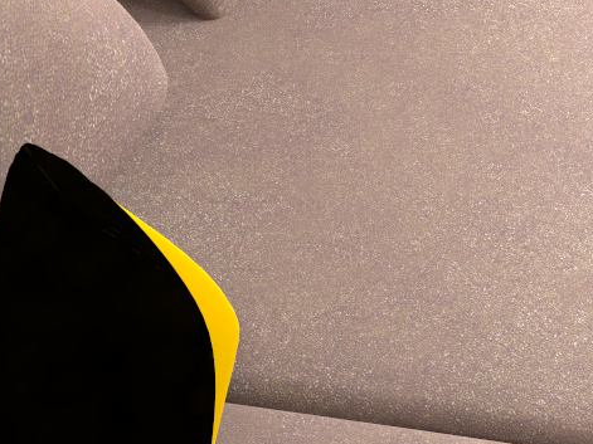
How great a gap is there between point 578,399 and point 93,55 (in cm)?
55

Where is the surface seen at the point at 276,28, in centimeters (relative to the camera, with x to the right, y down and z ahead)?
(-2, -23, 130)

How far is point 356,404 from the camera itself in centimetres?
105

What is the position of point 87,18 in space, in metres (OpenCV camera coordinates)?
(-0.19, -0.19, 1.01)

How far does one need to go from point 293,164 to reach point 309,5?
24 centimetres

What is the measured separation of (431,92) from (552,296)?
27 centimetres

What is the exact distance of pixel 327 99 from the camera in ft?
4.04

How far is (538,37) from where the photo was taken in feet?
4.32

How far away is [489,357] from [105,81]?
45 centimetres

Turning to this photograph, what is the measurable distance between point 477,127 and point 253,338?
0.36m

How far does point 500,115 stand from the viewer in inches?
48.7

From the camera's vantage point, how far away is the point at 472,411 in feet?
3.44

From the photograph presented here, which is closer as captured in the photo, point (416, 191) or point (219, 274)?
point (219, 274)

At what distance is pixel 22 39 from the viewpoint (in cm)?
89

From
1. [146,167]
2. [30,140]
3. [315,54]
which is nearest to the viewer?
[30,140]

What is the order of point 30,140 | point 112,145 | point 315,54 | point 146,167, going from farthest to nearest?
point 315,54 → point 146,167 → point 112,145 → point 30,140

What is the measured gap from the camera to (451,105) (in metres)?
1.24

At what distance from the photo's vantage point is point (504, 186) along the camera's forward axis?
1.18m

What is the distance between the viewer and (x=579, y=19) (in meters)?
1.34

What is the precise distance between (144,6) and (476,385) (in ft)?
1.94

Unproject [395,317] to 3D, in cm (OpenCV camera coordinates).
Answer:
(10, 9, 109)

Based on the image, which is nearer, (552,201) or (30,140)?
(30,140)

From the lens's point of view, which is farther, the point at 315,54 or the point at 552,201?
the point at 315,54
